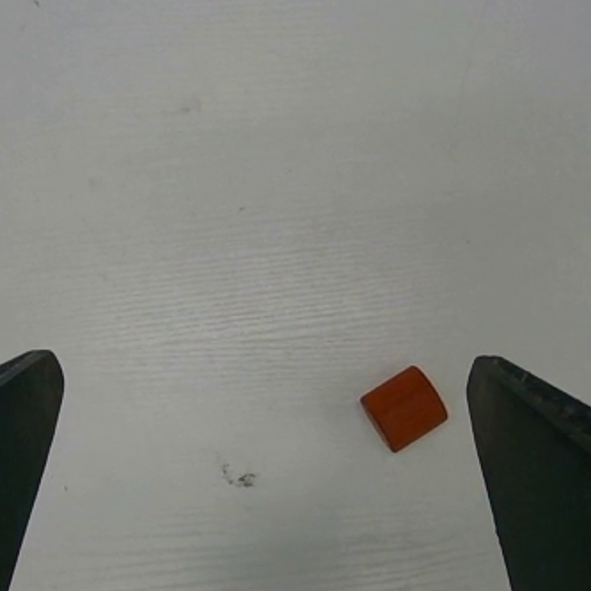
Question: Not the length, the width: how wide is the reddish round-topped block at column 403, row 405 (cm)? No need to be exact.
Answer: 3

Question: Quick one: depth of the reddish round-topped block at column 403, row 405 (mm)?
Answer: 305

